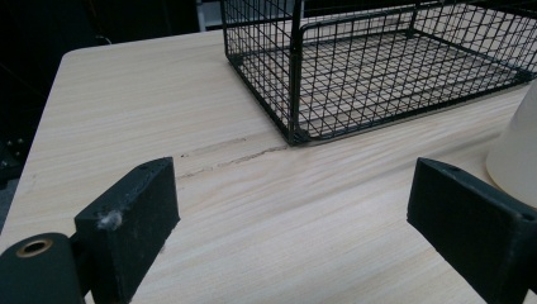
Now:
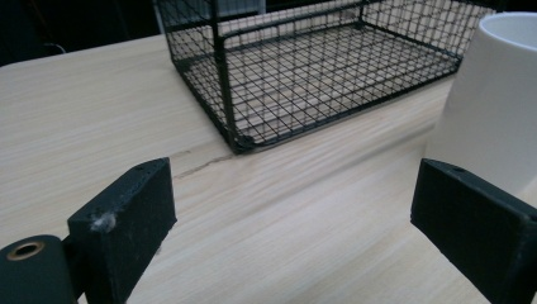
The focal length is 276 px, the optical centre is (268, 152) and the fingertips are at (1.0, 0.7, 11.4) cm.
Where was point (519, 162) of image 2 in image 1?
out of view
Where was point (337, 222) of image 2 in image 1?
[395, 219]
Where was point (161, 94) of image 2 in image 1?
[216, 84]
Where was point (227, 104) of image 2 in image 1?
[293, 95]
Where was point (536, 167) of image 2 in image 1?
out of view
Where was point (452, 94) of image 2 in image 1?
[522, 107]
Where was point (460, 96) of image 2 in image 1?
[529, 110]
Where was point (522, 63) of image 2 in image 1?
out of view
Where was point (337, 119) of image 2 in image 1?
[391, 121]
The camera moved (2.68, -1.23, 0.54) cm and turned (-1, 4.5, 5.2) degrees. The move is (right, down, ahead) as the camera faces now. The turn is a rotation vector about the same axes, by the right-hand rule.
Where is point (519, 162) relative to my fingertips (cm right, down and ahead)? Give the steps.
Same point in image 1: out of view, so can't triangulate
Depth ≈ 16.0 cm
Right of the camera ≈ 14.7 cm
Down from the camera ≈ 0.6 cm
From the fingertips = (right, down, depth) - fingertips = (14.7, 0.6, 16.0) - (1.0, 0.7, 11.4) = (13.7, -0.1, 4.6) cm
Would the fingertips close on that exact spot? no
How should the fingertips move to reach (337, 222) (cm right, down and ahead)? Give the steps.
Same point in image 1: (395, 219)
Lens distortion: small
With the camera's turn undone = (395, 219) rotated by (1, -4.5, -5.2) degrees = (374, 201)
Parallax in x = 374 - 337 = 37 px
Pixels from centre = 374 - 268 = 106 px
Depth = (focal length · move right - pixels from centre · move ahead) / parallax = (276 · 2.68 - 106 · 0.54) / 37 = (739.68 - 57.24) / 37 = 682.44 / 37 = 18.4 cm
Right of the camera = (x - centre x) · depth / focal length = (337 - 268) · 18.4 / 276 = 4.6 cm
Down from the camera = (y - centre y) · depth / focal length = (222 - 152) · 18.4 / 276 = 4.7 cm
From the fingertips = (right, down, depth) - fingertips = (4.6, 4.7, 18.4) - (1.0, 0.7, 11.4) = (3.6, 4.0, 7.0) cm
Would the fingertips close on that exact spot? no
